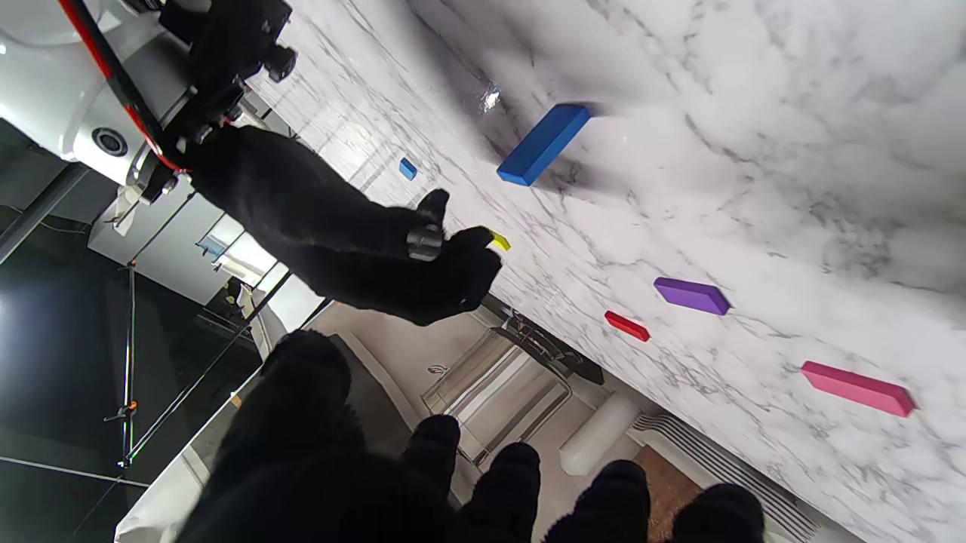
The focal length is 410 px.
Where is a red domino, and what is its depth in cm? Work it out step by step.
Pixel: (625, 325)
Opposite edges: (605, 314), (649, 337)
Size in pixels = sqrt((649 - 605)^2 + (337 - 314)^2) = 50 px
Actual size: about 4.6 cm
Depth = focal length * actual size / size in pixels = 410 * 4.6 / 50 = 37.7 cm
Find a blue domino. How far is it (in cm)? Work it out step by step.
Pixel: (561, 123)
Opposite edges: (510, 181), (578, 104)
Size in pixels = sqrt((578 - 510)^2 + (181 - 104)^2) = 103 px
Actual size: about 4.6 cm
Depth = focal length * actual size / size in pixels = 410 * 4.6 / 103 = 18.3 cm
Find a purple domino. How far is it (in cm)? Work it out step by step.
Pixel: (692, 295)
Opposite edges: (654, 285), (728, 303)
Size in pixels = sqrt((728 - 654)^2 + (303 - 285)^2) = 76 px
Actual size: about 4.5 cm
Depth = focal length * actual size / size in pixels = 410 * 4.5 / 76 = 24.3 cm
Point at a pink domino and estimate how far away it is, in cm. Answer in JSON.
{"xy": [880, 394], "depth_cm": 19.4}
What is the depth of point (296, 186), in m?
0.19
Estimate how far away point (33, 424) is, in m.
2.72
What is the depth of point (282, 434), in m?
0.07
